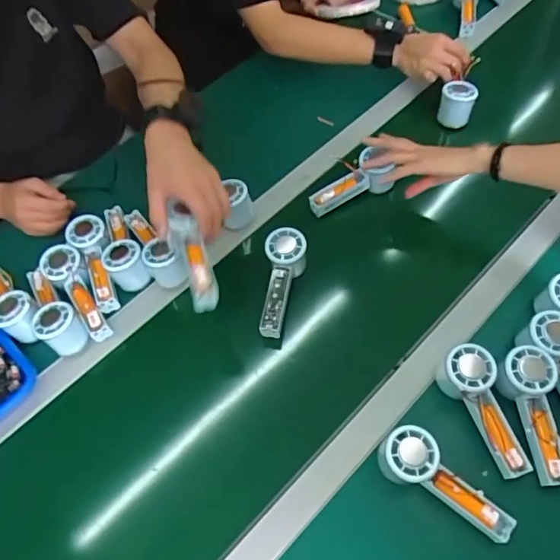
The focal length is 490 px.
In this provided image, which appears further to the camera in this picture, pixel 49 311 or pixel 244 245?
pixel 244 245

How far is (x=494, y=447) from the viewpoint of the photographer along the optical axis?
0.555 meters

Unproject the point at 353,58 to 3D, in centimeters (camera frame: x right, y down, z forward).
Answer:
(13.8, -41.4, 92.1)

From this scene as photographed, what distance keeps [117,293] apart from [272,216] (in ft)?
0.878

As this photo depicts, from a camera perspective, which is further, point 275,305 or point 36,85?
point 36,85

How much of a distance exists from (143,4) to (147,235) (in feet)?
3.027

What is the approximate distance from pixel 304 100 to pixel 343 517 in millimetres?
704

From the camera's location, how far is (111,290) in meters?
0.697

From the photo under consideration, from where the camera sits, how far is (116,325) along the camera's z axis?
706 millimetres

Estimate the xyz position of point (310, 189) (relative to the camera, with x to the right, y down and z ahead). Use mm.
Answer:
(50, -149, 813)

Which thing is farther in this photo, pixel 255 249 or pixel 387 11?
pixel 387 11

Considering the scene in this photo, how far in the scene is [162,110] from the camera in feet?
2.134

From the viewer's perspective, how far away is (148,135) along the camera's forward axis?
605 mm

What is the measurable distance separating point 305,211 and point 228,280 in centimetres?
17.2

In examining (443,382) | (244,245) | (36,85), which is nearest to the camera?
(443,382)

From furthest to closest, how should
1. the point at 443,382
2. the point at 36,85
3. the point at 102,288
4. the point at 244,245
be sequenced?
1. the point at 36,85
2. the point at 244,245
3. the point at 102,288
4. the point at 443,382

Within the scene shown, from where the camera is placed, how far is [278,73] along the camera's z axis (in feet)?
3.045

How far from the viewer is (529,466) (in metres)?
0.542

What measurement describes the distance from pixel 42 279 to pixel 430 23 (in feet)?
3.147

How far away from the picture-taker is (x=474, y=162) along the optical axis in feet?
2.211

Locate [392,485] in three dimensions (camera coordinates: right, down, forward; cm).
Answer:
(13.0, 23.8, 57.0)

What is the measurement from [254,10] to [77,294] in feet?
1.879

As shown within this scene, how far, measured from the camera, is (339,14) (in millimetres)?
1013
